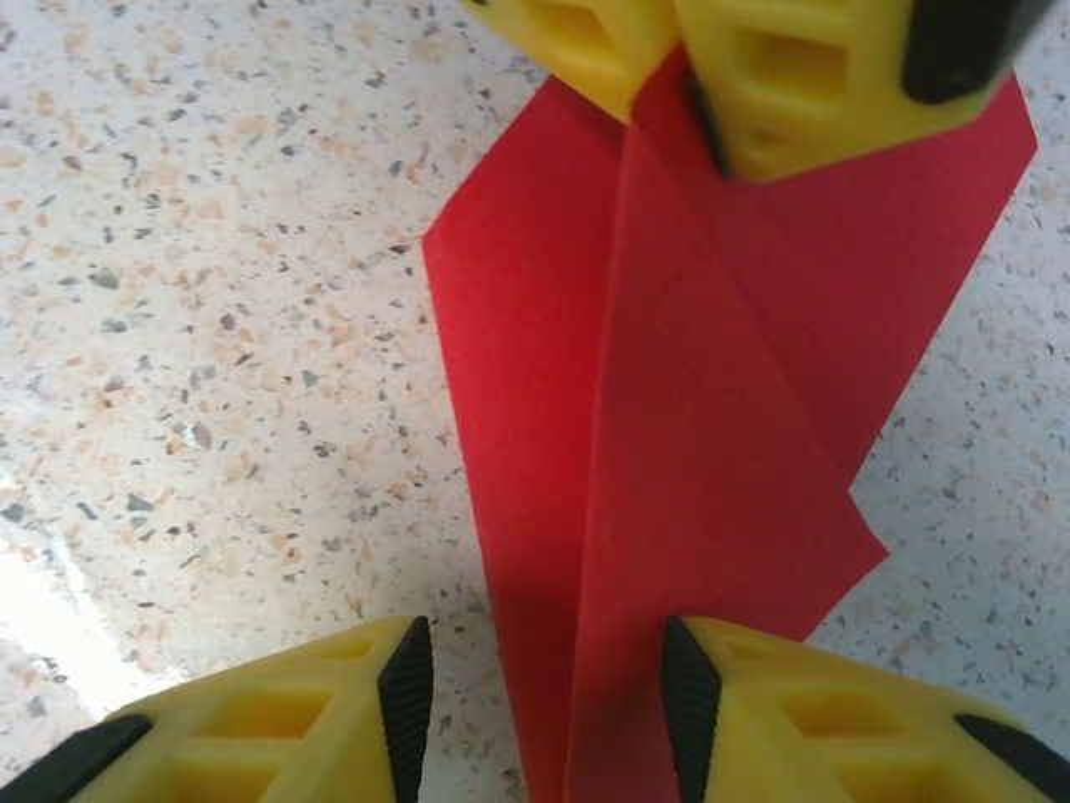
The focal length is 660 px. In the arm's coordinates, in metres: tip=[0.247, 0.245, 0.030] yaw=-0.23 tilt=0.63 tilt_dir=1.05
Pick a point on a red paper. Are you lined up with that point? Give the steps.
Red paper: pixel (699, 439)
Where the gripper would land if lowered vertically: (522, 625)
Offset right in the picture: about 0.021 m
Offset up in the picture: about 0.030 m
Picture right, in the arm's axes = (cos(yaw), sin(yaw)) = (cos(-0.23), sin(-0.23)) = (0.974, -0.228)
Picture up, in the arm's axes = (-sin(yaw), cos(yaw)) = (0.228, 0.974)
Move = offset right * picture right + offset up * picture up = 0.021 * (0.974, -0.228) + 0.030 * (0.228, 0.974) = (0.027, 0.024) m
Goal = tip + move = (0.247, 0.245) + (0.027, 0.024) = (0.274, 0.269) m
Length of the move = sqrt(0.027^2 + 0.024^2) = 0.036 m
Lined up (within 0.02 m)? 0.036 >= 0.02, so no
